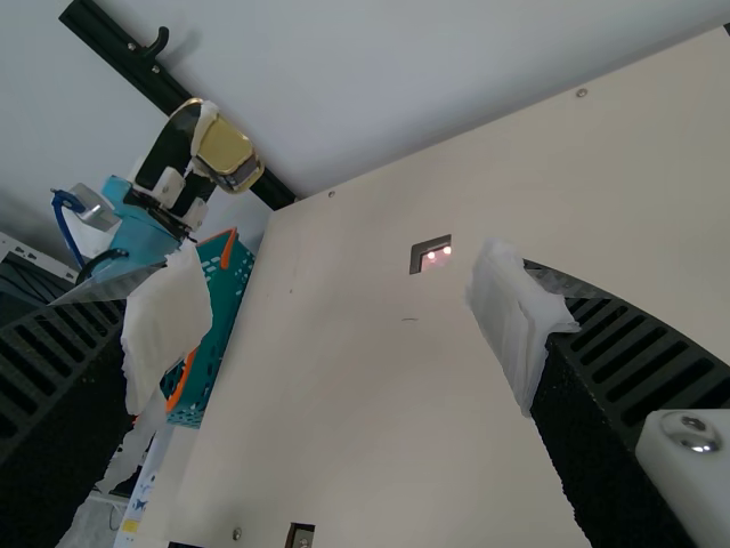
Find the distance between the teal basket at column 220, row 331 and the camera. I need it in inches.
30.6in
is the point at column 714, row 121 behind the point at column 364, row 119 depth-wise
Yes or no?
no
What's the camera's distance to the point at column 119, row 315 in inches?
3.4in
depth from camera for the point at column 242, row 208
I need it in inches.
39.1in
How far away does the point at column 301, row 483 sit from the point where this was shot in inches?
21.1in
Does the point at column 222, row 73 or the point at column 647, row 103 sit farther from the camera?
the point at column 222, row 73
